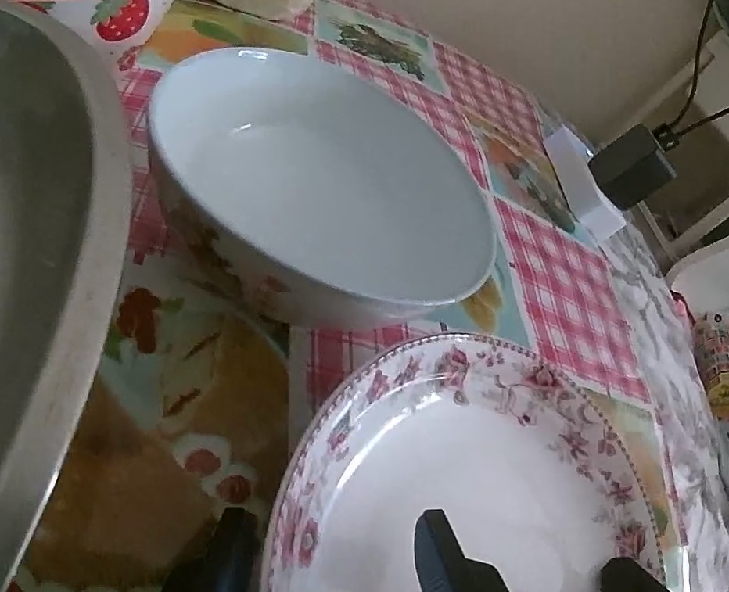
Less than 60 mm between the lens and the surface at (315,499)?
no
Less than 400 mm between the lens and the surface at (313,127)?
yes
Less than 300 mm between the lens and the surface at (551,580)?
yes
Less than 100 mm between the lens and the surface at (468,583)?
yes
